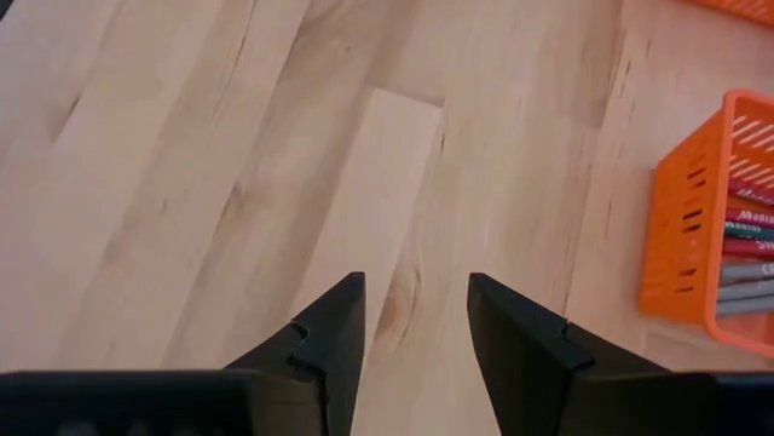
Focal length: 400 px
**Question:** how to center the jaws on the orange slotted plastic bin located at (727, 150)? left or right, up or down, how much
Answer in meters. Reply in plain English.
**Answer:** Shift 0.137 metres to the right and 0.025 metres up.

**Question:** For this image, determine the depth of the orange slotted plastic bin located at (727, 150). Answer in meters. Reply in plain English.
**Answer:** Around 0.168 metres.

